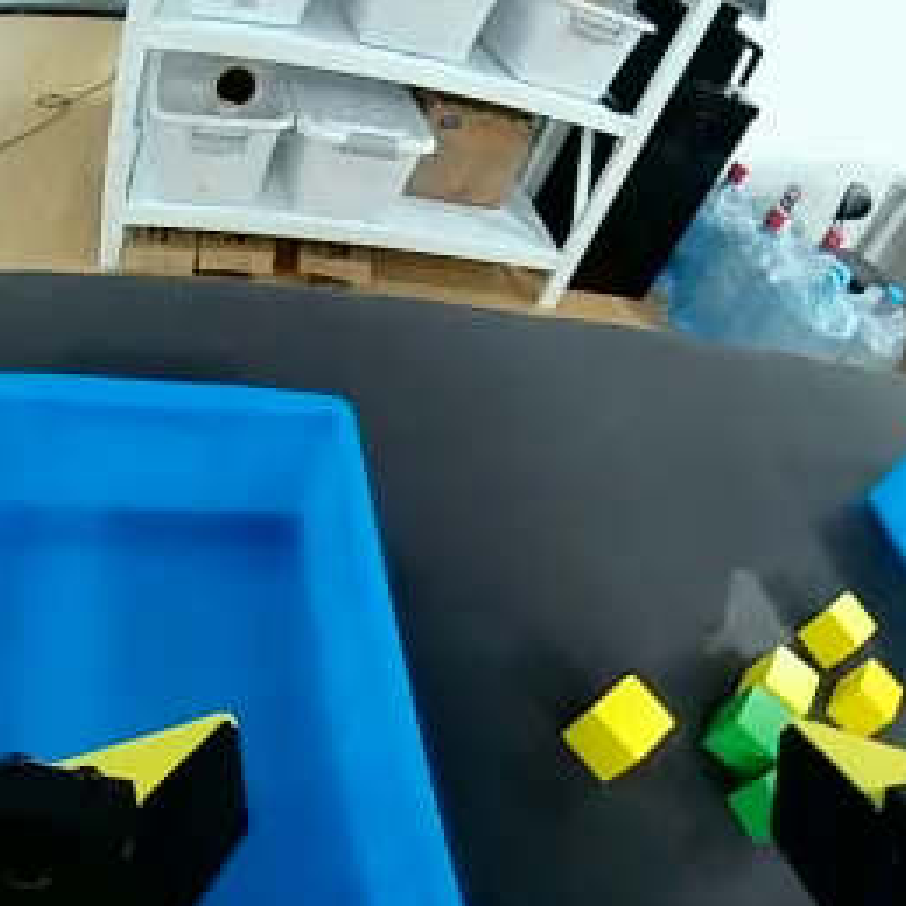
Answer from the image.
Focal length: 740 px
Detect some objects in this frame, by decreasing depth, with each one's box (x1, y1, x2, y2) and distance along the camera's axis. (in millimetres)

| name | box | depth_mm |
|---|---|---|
| large plastic water bottle | [654, 164, 756, 325] | 1897 |
| large plastic water bottle | [861, 287, 906, 367] | 1775 |
| white metal shelf | [122, 175, 560, 273] | 1775 |
| cardboard box | [406, 91, 535, 210] | 1626 |
| clear plastic storage box | [280, 73, 437, 220] | 1394 |
| clear plastic storage box | [136, 56, 294, 203] | 1278 |
| yellow cube | [798, 591, 878, 668] | 394 |
| yellow cube | [826, 658, 903, 738] | 360 |
| yellow cube | [738, 647, 819, 714] | 346 |
| green cube | [703, 689, 794, 777] | 315 |
| yellow cube | [563, 675, 675, 780] | 294 |

